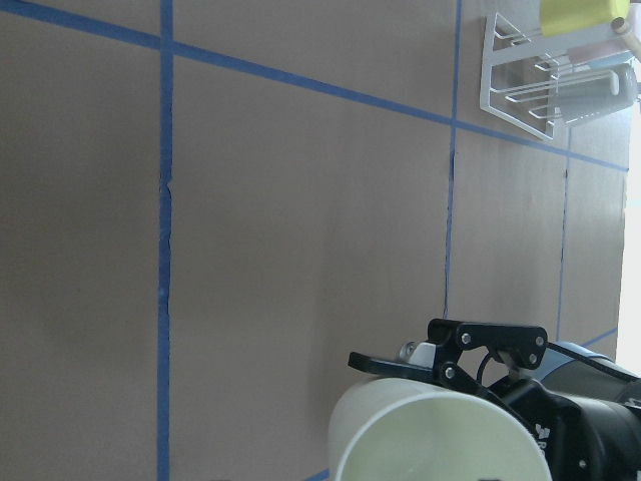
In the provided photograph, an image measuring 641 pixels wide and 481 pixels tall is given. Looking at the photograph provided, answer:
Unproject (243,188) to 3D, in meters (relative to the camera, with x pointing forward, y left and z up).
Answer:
(0.375, 0.062, 0.044)

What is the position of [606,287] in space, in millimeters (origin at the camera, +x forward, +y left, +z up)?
(748, -459, -71)

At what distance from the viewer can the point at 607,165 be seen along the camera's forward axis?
0.73 meters

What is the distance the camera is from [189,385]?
14.06 inches

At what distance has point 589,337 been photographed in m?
0.72

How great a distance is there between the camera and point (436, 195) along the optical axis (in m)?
0.51

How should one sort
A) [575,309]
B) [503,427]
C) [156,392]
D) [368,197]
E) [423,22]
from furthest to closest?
[575,309]
[423,22]
[368,197]
[156,392]
[503,427]

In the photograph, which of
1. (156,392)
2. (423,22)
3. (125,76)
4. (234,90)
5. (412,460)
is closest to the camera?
(412,460)

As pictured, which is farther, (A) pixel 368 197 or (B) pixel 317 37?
(A) pixel 368 197

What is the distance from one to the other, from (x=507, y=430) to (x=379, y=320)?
25.8cm

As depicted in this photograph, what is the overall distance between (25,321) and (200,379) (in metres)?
0.13

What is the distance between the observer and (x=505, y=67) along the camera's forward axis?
1.860 ft

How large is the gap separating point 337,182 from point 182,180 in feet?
0.47

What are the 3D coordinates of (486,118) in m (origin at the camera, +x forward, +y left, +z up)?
(0.549, -0.195, 0.147)

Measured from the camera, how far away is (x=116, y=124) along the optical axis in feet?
1.05

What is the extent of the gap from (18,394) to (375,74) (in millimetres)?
387

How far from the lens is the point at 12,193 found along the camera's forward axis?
0.940 ft

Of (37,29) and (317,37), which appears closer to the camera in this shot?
(37,29)

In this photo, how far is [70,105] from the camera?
302 millimetres

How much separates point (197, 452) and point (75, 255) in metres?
0.18

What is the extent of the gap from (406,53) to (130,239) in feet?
1.06

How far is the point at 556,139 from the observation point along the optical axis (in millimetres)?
639

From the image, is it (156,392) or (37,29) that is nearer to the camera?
(37,29)
